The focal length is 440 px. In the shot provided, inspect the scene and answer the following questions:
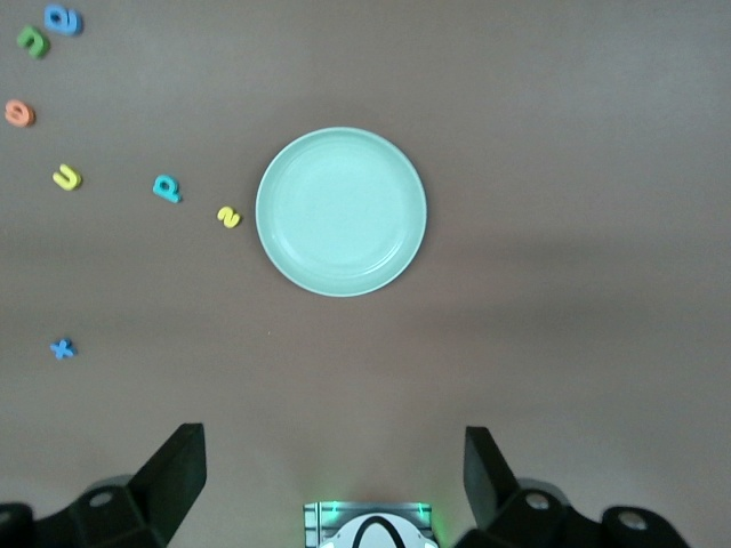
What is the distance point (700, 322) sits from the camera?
0.585m

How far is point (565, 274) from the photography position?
56.4 cm

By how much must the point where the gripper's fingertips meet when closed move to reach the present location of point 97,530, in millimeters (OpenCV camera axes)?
(-48, -4, -69)

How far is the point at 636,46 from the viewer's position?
0.485 meters

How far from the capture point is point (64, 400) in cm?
61.7

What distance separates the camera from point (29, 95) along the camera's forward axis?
49.7 cm

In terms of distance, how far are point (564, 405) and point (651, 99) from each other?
0.407 metres

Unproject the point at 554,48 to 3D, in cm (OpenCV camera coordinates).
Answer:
(20.6, -25.2, 48.5)

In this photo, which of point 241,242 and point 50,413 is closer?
point 241,242

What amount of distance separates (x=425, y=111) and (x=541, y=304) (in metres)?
0.286

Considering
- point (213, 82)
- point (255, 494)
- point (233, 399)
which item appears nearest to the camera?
point (213, 82)

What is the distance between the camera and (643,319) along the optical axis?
583 millimetres

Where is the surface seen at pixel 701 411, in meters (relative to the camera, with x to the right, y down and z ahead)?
(0.477, 0.194, 0.626)

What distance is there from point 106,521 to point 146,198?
506 millimetres

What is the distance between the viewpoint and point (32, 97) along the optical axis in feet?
1.632

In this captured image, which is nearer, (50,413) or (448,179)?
(448,179)

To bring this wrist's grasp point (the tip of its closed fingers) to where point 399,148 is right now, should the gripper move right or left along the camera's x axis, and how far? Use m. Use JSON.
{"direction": "right", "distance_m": 0.047}

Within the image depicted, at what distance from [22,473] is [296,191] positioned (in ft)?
1.965

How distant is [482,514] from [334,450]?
55.6cm

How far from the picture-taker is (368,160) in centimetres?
51.1

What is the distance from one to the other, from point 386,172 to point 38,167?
41.4 centimetres

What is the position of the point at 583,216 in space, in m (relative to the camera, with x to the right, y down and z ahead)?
(0.264, -0.073, 0.541)

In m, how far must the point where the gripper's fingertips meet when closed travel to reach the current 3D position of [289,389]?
0.470

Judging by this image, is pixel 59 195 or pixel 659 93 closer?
pixel 659 93

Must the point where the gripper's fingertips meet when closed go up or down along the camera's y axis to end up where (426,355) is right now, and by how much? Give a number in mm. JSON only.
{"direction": "down", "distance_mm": 48}

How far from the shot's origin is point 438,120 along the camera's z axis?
50.7 centimetres

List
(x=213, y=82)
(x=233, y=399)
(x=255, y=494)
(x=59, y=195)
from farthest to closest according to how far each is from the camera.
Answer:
(x=255, y=494) > (x=233, y=399) > (x=59, y=195) > (x=213, y=82)
